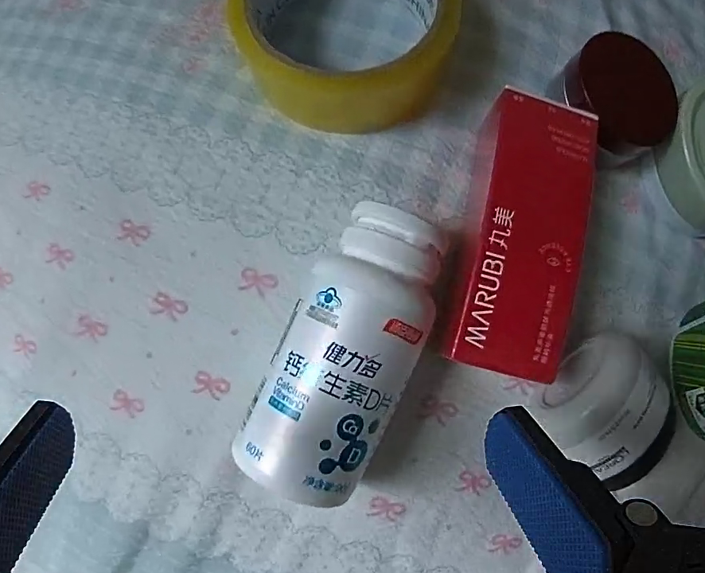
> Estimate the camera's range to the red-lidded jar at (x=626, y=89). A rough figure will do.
Its depth is about 17cm.
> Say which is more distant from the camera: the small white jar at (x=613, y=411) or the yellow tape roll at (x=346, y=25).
The yellow tape roll.
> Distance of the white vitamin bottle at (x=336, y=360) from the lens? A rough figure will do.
Maybe 16cm.
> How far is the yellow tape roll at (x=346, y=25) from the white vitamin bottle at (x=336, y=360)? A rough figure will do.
I get 15cm.
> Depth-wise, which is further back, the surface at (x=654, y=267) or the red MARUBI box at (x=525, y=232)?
The farther one is the surface at (x=654, y=267).
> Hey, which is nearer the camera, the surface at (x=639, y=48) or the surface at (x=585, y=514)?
The surface at (x=585, y=514) is the nearer one.
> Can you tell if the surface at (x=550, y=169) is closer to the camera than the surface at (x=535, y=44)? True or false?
true
